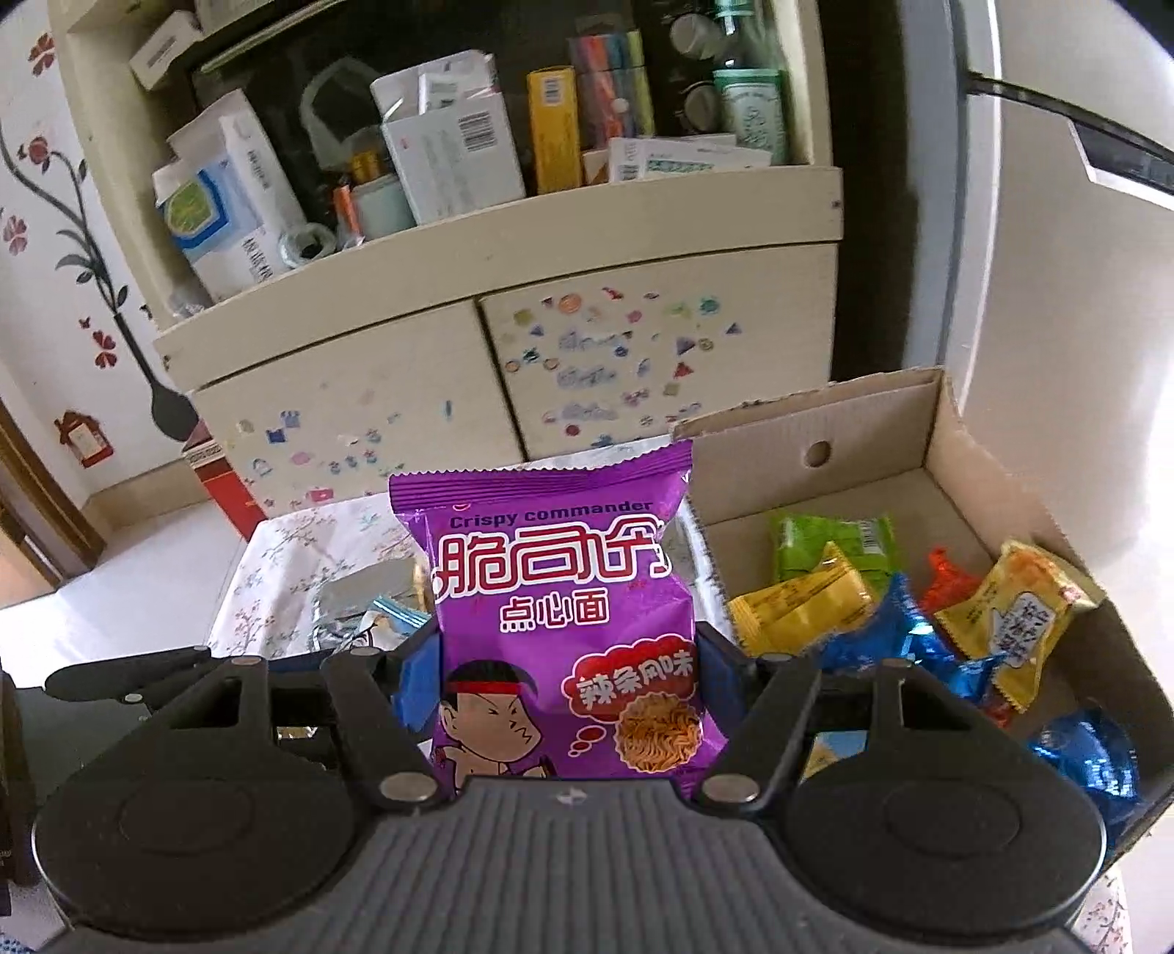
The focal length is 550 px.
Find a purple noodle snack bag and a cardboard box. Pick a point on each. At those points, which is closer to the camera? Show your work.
Purple noodle snack bag: at (569, 654), depth ~ 12.0 cm
Cardboard box: at (874, 445), depth ~ 31.7 cm
Compare the depths: 12.0 < 31.7
Closer: purple noodle snack bag
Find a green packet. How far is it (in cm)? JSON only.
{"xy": [800, 538], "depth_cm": 29.6}
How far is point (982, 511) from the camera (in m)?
0.273
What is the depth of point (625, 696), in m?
0.118
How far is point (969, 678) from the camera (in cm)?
16.6
